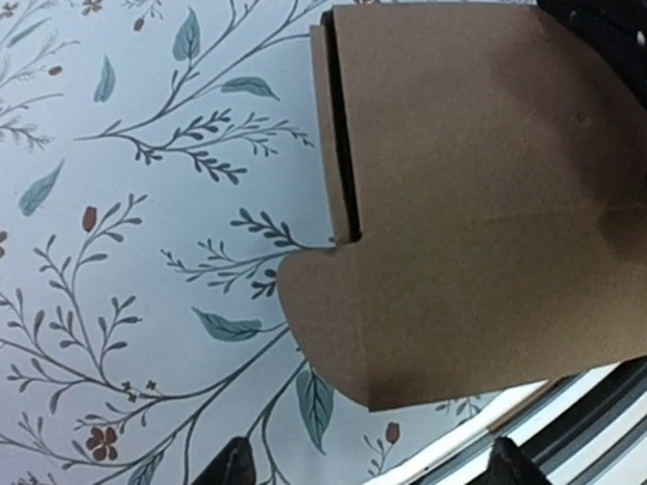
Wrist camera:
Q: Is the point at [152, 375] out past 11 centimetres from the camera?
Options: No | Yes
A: Yes
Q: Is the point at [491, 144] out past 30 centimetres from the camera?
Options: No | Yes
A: No
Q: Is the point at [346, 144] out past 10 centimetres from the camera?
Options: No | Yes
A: Yes
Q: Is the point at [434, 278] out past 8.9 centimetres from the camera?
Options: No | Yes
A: Yes
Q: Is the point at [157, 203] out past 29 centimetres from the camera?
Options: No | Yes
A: No
